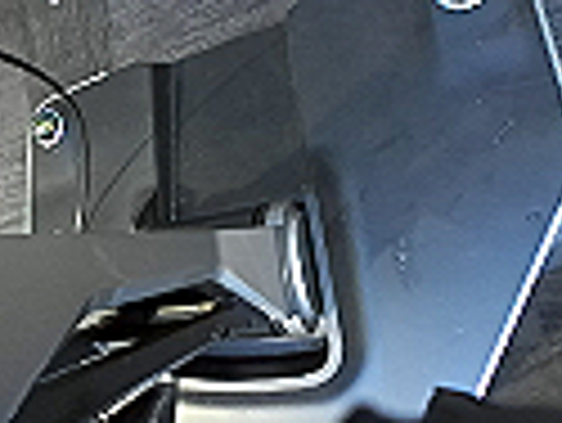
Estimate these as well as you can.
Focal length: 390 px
Operator: checking depth order, the spot at pixel [249, 317] or the spot at pixel [182, 344] nearer the camera?
Robot: The spot at pixel [182, 344].
Operator: The spot at pixel [245, 51] is it farther from camera than the spot at pixel [384, 254]?
Robot: Yes.
Operator: So how far away from us is the spot at pixel [447, 362] in this picture?
Robot: 35.9 cm.
Operator: Let me check the distance from the spot at pixel [447, 362] to the spot at pixel [245, 51].
Robot: 42.5 cm.
Operator: Any idea how far the spot at pixel [249, 317] is from the spot at pixel [182, 344]?
Robot: 8.2 cm.
Operator: Camera-to-spot at pixel [514, 74] range?
Robot: 38.1 cm.
Operator: Based on this photo, what's the distance between the spot at pixel [227, 398] and the spot at pixel [384, 254]?
Robot: 21.7 cm.
